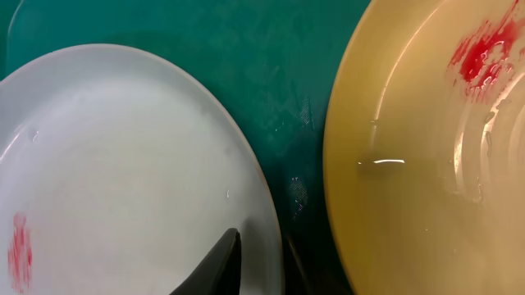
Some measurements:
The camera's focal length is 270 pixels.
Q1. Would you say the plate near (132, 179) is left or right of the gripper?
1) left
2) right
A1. 1

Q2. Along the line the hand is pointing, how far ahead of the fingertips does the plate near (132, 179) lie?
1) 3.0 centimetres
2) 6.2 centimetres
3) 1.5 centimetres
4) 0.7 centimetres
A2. 1

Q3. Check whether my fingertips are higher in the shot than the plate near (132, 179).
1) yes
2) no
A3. 2

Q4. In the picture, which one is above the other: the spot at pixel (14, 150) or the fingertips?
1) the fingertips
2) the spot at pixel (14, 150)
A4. 2

